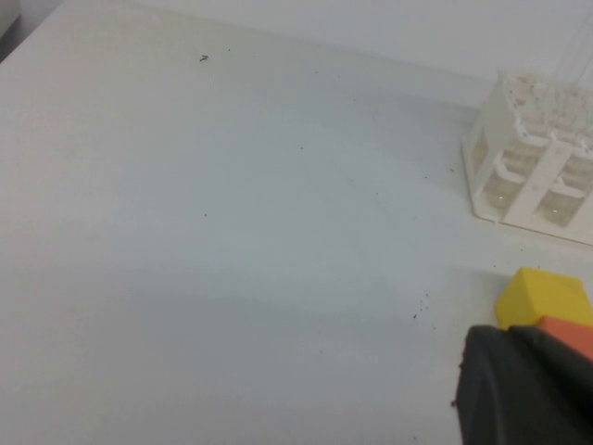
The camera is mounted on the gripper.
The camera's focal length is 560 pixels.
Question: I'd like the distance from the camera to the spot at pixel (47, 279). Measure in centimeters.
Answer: 27.0 cm

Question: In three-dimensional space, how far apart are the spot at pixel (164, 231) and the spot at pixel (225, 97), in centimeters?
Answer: 17.0 cm

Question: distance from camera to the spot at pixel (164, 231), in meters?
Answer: 0.307 m

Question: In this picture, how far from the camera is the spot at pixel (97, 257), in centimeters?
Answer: 28.5 cm

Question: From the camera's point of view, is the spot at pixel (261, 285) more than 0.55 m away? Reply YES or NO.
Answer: NO

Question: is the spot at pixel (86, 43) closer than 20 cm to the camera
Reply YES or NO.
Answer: NO

